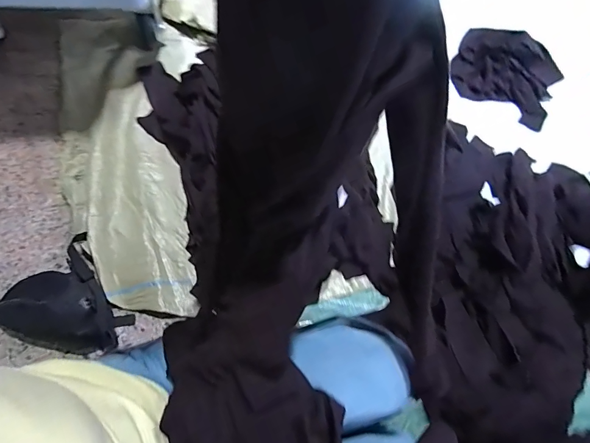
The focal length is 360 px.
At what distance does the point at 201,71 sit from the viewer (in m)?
0.958

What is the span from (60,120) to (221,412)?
103.4 centimetres

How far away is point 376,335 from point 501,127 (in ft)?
3.049

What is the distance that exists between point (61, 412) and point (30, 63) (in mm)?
1237

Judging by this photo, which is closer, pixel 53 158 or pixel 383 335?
pixel 383 335

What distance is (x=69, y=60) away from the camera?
3.612 feet

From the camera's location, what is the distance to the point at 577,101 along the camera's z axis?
3.877 feet

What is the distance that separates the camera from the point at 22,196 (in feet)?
3.193

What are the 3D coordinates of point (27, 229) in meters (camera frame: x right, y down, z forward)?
(-0.693, 0.020, 0.939)

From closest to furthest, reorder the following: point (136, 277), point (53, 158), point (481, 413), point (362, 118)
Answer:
point (362, 118)
point (481, 413)
point (136, 277)
point (53, 158)

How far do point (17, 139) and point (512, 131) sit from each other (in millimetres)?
1471

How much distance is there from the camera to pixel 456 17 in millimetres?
1297

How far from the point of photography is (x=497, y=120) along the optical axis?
1126mm

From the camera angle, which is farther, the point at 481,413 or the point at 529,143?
the point at 529,143

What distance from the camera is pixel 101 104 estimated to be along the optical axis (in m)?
1.089

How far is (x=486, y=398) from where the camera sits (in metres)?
0.738

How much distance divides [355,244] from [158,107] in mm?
715

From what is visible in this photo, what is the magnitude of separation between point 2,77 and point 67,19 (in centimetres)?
26.8

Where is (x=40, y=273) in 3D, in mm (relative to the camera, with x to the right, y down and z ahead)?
(-607, 123, 867)

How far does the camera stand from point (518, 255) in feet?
2.430

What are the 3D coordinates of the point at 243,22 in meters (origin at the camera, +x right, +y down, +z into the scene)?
(-0.044, -0.169, 0.309)

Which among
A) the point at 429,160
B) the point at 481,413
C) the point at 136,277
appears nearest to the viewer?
the point at 429,160
